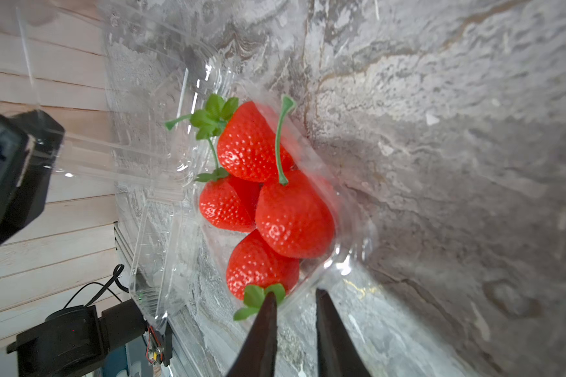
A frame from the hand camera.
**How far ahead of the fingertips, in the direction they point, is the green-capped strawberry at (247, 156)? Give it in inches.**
1.6 inches

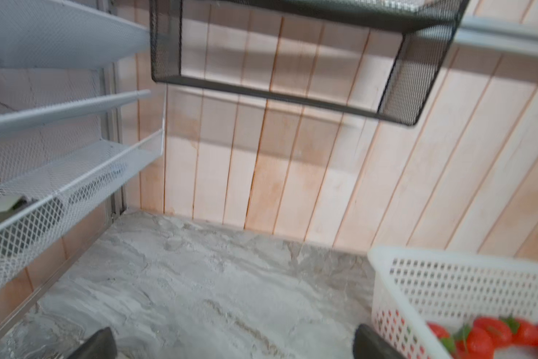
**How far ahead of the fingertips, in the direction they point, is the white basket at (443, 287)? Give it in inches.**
7.7 inches

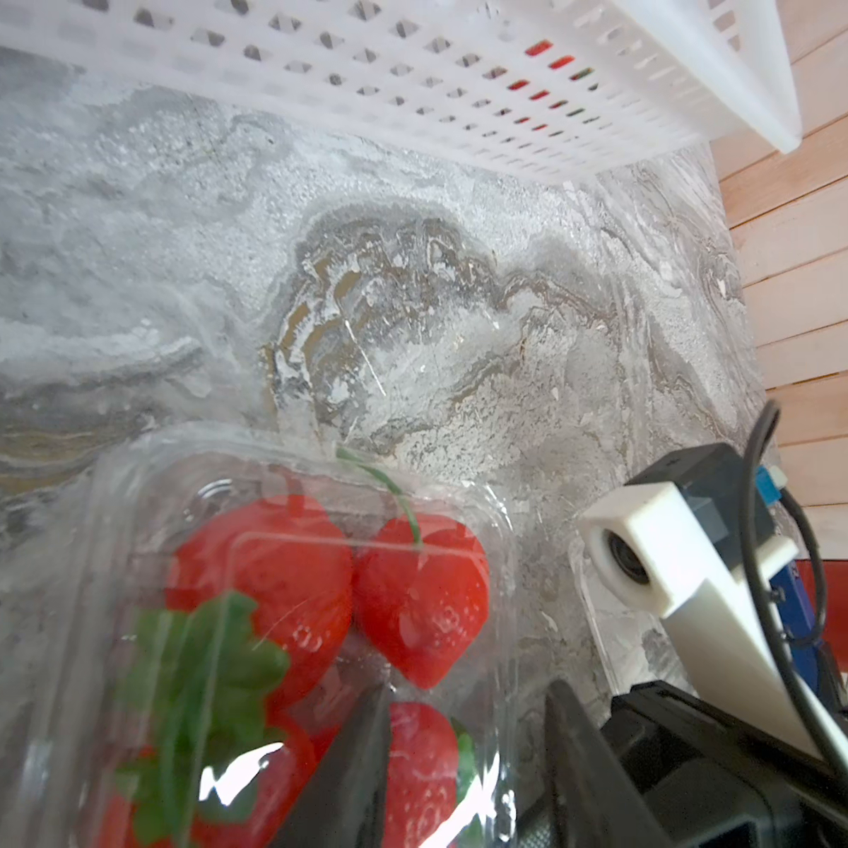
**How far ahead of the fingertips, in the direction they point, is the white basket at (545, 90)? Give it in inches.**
4.1 inches

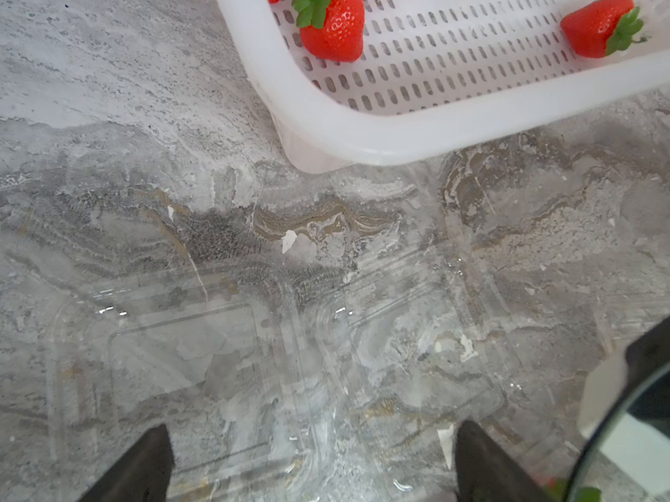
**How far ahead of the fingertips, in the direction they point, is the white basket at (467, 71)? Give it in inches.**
7.9 inches

